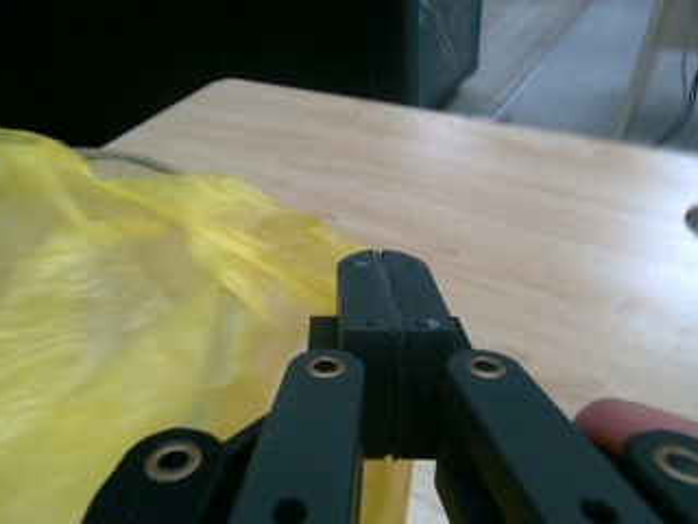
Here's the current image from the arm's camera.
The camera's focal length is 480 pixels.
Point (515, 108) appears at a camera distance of 70.4 in.
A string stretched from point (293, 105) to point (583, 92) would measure 65.9 in.
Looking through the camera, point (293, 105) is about 20.8 in away.
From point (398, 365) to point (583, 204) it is 12.7 in.
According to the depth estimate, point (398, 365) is 3.1 in from the camera.
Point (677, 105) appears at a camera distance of 60.2 in.
